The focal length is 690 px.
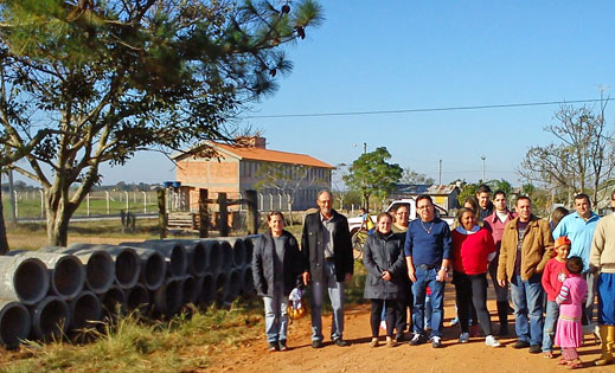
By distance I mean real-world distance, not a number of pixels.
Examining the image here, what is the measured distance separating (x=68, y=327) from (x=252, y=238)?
164 inches

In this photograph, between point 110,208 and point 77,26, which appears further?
point 110,208

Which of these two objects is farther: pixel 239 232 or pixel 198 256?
pixel 239 232

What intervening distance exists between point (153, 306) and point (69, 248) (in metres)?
1.32

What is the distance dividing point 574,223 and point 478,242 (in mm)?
1179

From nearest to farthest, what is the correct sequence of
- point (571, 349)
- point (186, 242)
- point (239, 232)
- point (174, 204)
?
1. point (571, 349)
2. point (186, 242)
3. point (239, 232)
4. point (174, 204)

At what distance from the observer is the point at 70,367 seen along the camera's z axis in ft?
22.7

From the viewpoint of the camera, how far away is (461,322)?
7.51 metres

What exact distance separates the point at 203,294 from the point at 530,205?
5.27 m

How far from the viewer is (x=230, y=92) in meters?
9.98

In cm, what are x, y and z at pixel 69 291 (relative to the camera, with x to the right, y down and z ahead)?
(-278, 123, 818)

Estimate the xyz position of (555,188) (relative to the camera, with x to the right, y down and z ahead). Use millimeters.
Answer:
(10402, 96, 28746)

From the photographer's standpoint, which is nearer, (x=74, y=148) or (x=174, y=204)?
(x=74, y=148)

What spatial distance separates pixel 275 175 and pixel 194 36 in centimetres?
3286

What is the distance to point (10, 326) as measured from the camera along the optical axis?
7774 mm

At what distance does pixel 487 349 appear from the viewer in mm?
7127

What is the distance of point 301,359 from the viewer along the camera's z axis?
7.14 m

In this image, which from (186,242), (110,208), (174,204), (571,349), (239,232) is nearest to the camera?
(571,349)

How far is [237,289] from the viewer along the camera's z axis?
11.2 metres

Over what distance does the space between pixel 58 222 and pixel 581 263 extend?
7.67 meters

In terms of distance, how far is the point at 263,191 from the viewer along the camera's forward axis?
5413 centimetres

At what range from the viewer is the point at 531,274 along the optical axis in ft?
22.7

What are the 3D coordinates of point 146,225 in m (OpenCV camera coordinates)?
(-8.22, 2.01, 35.81)
